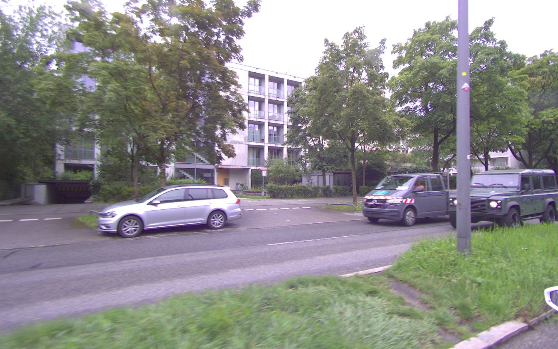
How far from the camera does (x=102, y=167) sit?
2678cm

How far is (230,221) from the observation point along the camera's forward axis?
10.9 meters

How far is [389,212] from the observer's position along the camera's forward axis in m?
11.0

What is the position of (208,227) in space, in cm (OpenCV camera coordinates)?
(-248, 167, 973)

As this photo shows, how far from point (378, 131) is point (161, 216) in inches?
429

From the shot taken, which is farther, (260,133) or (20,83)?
(260,133)

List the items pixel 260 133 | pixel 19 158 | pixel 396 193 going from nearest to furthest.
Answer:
pixel 396 193 < pixel 19 158 < pixel 260 133

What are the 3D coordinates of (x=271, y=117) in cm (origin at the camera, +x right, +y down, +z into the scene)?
(-135, -782, 3912)

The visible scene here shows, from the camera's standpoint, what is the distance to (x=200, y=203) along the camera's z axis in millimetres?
9493

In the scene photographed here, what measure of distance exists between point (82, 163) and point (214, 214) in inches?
1041

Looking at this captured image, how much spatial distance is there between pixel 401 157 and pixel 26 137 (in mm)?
42099

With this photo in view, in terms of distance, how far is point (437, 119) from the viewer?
19505 mm

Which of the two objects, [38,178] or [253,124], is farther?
[253,124]

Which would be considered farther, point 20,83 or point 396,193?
point 20,83

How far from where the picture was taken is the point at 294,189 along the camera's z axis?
75.7ft

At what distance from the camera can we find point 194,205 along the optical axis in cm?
940

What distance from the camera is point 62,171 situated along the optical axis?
85.1 ft

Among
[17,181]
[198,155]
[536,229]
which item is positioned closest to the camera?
[536,229]

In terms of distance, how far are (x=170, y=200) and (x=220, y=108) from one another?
13.1ft

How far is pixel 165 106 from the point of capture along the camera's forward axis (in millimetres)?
13753

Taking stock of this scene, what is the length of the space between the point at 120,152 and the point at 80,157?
993cm

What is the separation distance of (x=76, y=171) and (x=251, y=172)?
17.9m

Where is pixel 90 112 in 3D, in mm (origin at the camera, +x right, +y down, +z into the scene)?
(-8323, -2682, 12520)
